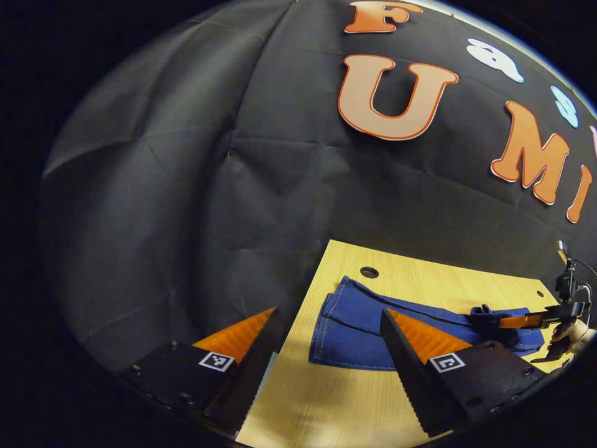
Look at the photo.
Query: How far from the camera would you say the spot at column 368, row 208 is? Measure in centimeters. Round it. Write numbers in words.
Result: fifty-seven centimetres
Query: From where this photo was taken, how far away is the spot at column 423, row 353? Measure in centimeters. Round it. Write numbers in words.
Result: seven centimetres
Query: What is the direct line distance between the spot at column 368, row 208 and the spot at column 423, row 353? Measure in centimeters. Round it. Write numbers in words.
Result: fifty-four centimetres
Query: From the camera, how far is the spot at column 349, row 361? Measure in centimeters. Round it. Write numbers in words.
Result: twenty-three centimetres
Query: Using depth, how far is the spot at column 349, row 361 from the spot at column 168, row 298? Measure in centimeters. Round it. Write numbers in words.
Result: fifty-four centimetres
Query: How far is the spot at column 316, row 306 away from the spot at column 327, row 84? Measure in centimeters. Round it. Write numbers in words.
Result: sixty-three centimetres
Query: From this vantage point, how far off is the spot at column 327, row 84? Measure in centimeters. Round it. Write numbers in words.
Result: forty-two centimetres
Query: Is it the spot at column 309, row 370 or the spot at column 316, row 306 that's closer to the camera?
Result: the spot at column 309, row 370
